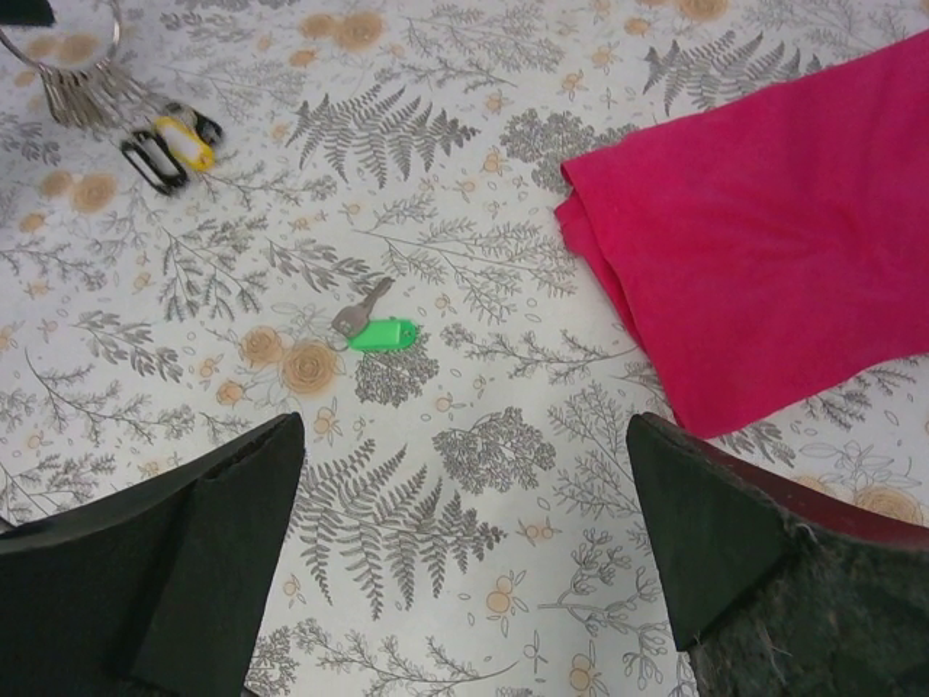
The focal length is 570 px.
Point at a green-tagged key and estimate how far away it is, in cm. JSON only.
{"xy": [385, 334], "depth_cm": 38.3}
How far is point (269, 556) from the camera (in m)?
0.126
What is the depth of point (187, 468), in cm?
10.3
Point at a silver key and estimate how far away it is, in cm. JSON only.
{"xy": [350, 323], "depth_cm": 39.2}
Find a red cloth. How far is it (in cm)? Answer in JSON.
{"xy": [752, 231], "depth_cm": 35.7}
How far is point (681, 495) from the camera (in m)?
0.114
